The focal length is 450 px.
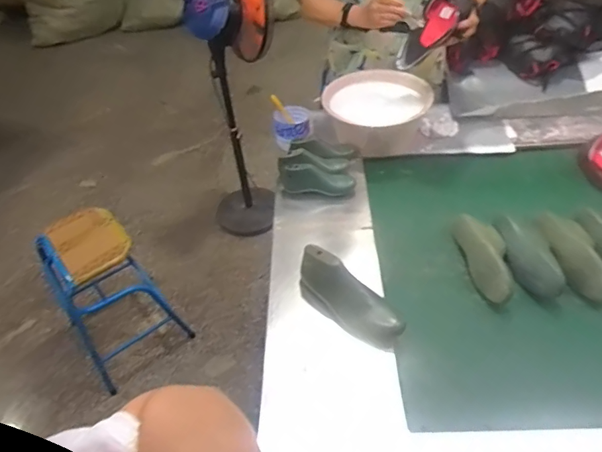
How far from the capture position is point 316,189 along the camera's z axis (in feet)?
3.828

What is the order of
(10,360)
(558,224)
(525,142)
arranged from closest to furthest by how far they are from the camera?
(558,224), (525,142), (10,360)

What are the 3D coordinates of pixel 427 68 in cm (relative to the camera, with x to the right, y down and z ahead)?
(41.7, -51.9, 147.8)

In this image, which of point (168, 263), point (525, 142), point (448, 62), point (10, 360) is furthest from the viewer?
point (168, 263)

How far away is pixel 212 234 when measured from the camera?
2182 mm

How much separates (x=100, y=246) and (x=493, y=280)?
1144mm

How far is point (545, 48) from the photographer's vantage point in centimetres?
147.1

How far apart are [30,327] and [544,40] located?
222.3 centimetres

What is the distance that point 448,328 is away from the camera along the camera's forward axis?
868 millimetres

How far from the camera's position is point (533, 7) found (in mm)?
1622

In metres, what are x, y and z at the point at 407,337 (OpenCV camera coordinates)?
(0.204, 0.212, 0.857)

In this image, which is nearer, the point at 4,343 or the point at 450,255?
the point at 450,255

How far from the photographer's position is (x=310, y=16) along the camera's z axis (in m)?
1.452

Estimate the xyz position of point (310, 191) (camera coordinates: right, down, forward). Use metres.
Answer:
(0.024, -0.091, 1.174)

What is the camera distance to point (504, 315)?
0.904m

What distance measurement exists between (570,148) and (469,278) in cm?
60.6

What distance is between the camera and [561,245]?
97.2 cm

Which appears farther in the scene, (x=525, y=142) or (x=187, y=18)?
(x=187, y=18)

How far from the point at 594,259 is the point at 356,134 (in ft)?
2.138

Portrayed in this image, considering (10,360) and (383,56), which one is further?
(10,360)

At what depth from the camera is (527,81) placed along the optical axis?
1.506 metres

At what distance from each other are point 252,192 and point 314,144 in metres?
1.009

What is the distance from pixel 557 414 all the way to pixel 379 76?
40.55 inches
